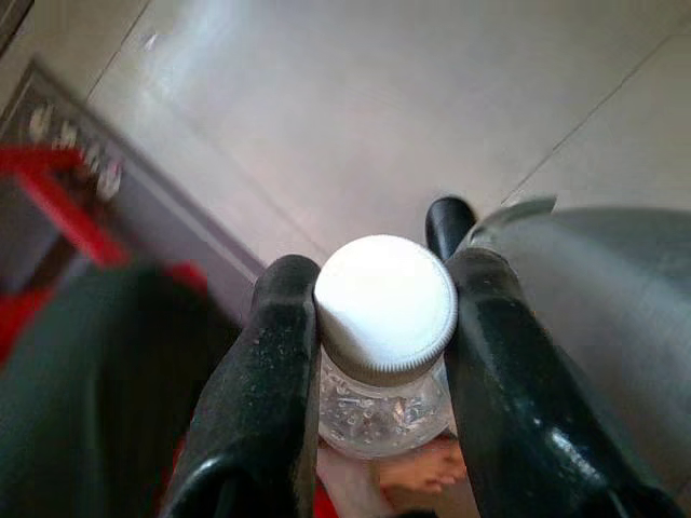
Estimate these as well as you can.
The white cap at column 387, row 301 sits 3.2 inches from the camera.
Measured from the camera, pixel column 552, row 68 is 23.0 inches away.
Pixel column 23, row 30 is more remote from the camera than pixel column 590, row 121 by 4.9 inches.
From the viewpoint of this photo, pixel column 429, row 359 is 3.1 inches away.
